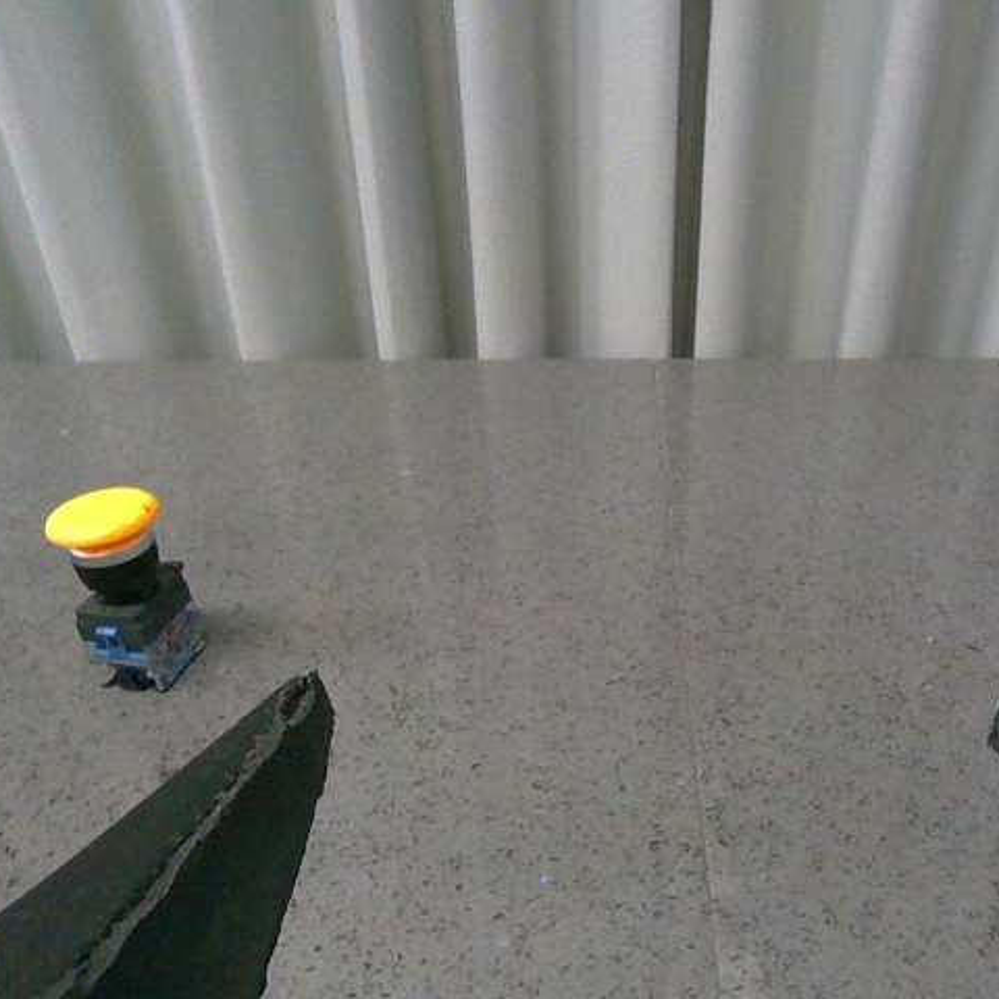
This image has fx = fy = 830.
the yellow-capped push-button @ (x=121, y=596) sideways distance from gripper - 0.178 m to the left
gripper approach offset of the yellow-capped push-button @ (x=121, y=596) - 0.175 m
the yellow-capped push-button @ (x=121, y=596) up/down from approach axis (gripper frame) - 0.113 m down
